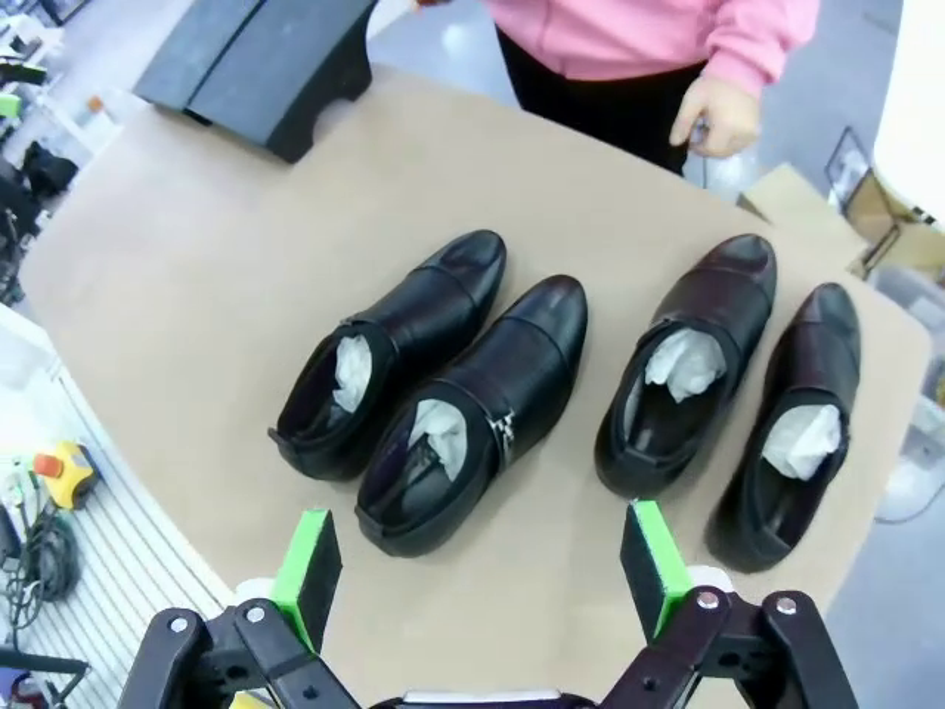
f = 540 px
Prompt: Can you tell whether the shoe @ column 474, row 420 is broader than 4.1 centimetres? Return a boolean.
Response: true

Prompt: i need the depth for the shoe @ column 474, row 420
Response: around 0.37 metres

